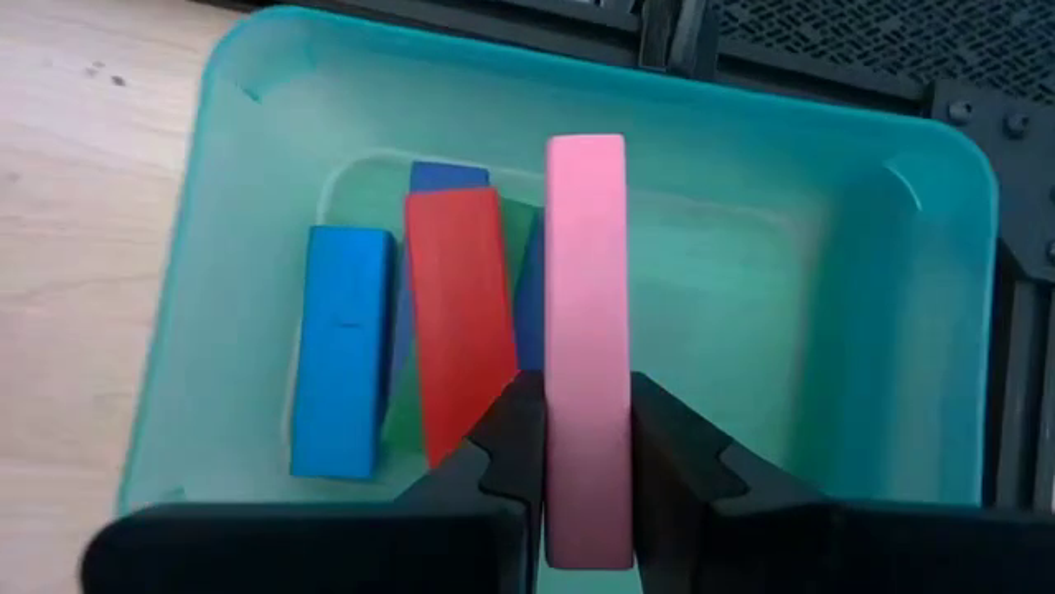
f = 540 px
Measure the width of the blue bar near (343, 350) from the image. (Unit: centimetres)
Looks like 2.7 cm.
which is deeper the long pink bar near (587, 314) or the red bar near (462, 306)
The red bar, by depth.
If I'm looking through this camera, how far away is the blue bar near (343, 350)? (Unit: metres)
That's 0.160 m.
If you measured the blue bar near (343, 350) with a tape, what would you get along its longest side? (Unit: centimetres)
Somewhere around 7.5 cm.
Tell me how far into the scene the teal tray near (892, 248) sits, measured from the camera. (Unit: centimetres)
Looks like 15.6 cm.
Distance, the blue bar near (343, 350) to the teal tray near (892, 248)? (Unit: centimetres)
Straight line: 16.5 cm.
